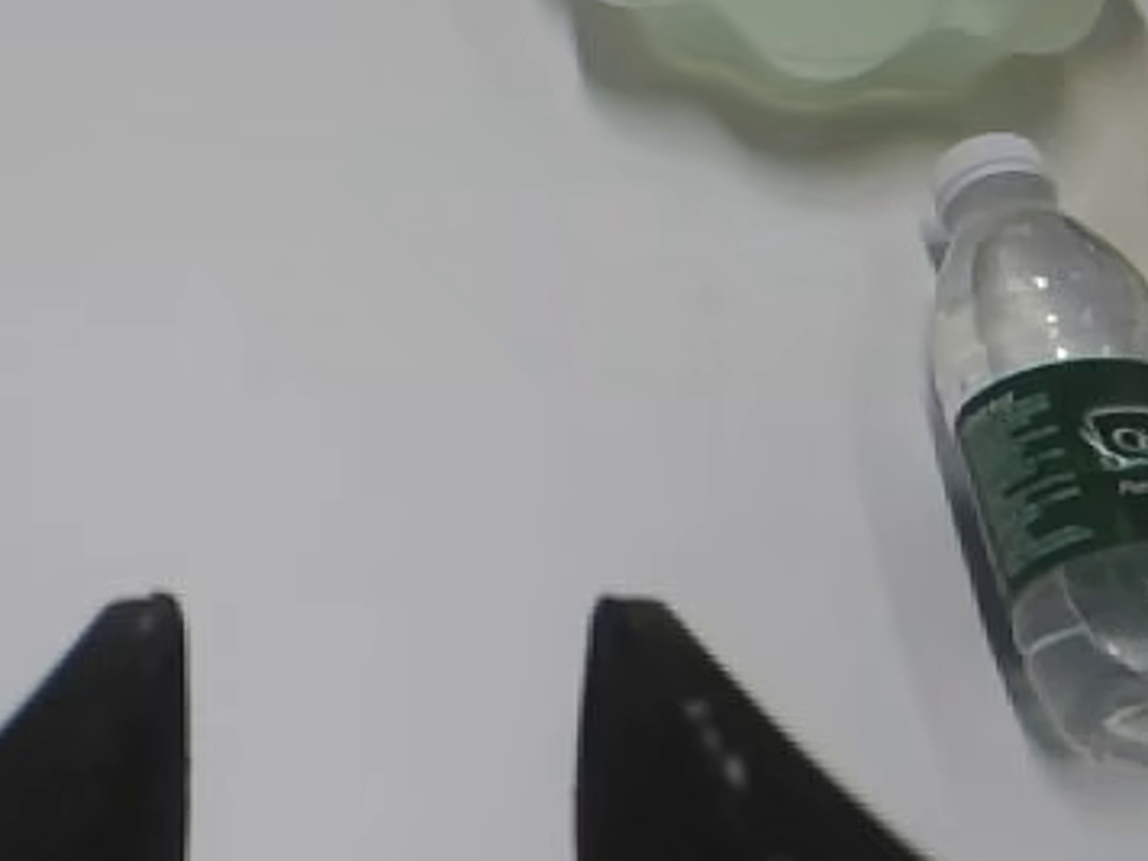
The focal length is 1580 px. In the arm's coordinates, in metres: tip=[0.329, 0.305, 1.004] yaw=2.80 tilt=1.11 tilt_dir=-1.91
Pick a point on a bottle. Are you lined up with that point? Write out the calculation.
Bottle: pixel (1117, 504)
Spot straight below the gripper: below the picture
Offset right in the picture ≈ 0.171 m
Offset up in the picture ≈ 0.155 m
Picture right, in the arm's axes = (cos(yaw), sin(yaw)) = (cos(2.80), sin(2.80)) = (-0.942, 0.335)
Picture up, in the arm's axes = (-sin(yaw), cos(yaw)) = (-0.335, -0.942)
Move = offset right · picture right + offset up · picture up = 0.171 · (-0.942, 0.335) + 0.155 · (-0.335, -0.942) = (-0.213, -0.089) m
Goal = tip + move = (0.329, 0.305) + (-0.213, -0.089) = (0.116, 0.216) m
Length of the move = √((-0.213)² + (-0.089)²) = 0.231 m
Lined up (within 0.02 m)? 0.231 ≥ 0.02, so no
